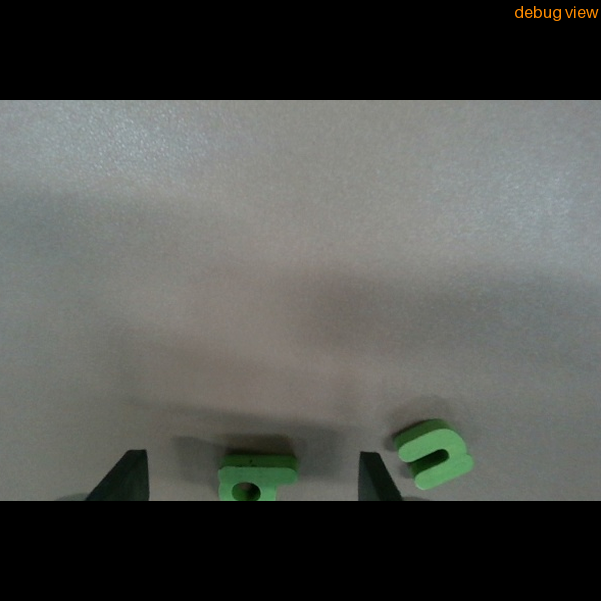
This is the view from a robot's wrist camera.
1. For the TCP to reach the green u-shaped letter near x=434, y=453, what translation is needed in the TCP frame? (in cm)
Right by 7.3 centimetres, up by 1.2 centimetres and back by 0.4 centimetres
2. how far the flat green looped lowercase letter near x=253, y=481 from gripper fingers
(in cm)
0.5 centimetres
